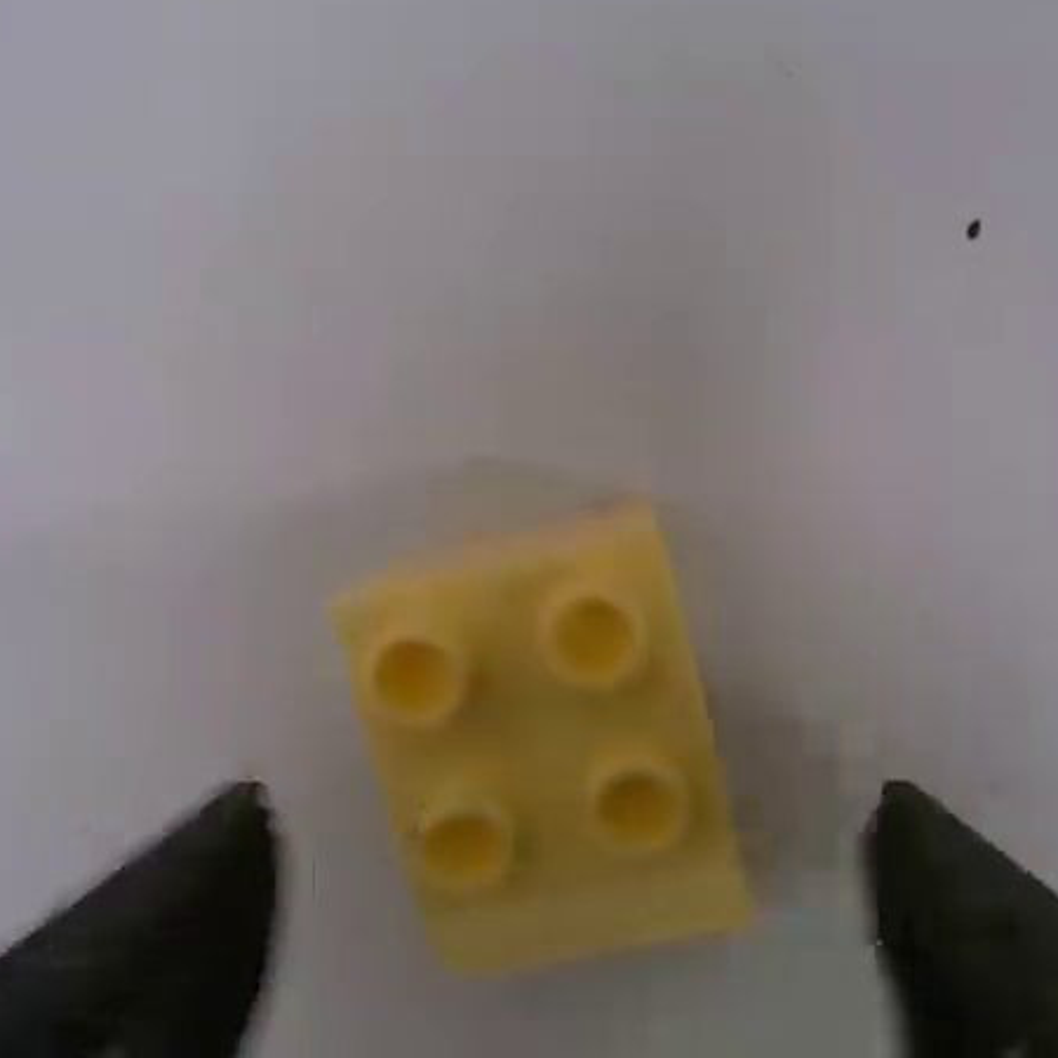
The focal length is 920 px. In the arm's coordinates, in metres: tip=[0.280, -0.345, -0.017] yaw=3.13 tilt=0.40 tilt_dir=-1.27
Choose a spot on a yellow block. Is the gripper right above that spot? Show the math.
Yellow block: at (544, 753)
Going straight down, the gripper lands at: (563, 835)
Gap right in the picture: about 0.000 m
Gap up in the picture: about 0.012 m
Picture right, in the arm's axes = (cos(yaw), sin(yaw)) = (cos(3.13), sin(3.13)) = (-1.000, 0.012)
Picture up, in the arm's axes = (-sin(yaw), cos(yaw)) = (-0.012, -1.000)
Move = gap right * picture right + gap up * picture up = 0.000 * (-1.000, 0.012) + 0.012 * (-0.012, -1.000) = (0.000, -0.012) m
New position = tip + move = (0.280, -0.345) + (0.000, -0.012) = (0.280, -0.357) m
Distance to move = sqrt(0.000^2 + (-0.012)^2) = 0.012 m
Lined up (within 0.02 m)? 0.012 < 0.02, so yes
